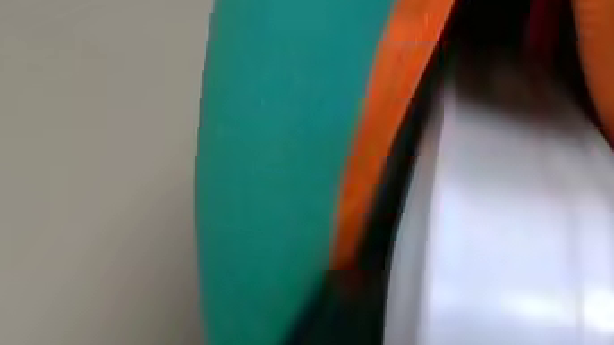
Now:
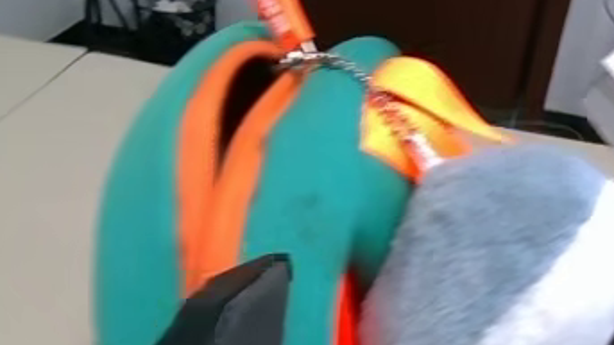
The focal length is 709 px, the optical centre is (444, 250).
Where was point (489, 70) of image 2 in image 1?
out of view
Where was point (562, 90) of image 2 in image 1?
out of view
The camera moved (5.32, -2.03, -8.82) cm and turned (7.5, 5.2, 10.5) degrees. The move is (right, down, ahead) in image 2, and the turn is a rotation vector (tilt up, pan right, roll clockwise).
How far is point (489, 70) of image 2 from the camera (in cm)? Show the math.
In image 1: out of view, so can't triangulate
Estimated depth ≈ 219.1 cm
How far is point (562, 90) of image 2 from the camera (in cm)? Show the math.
In image 1: out of view, so can't triangulate
Estimated depth ≈ 219.9 cm
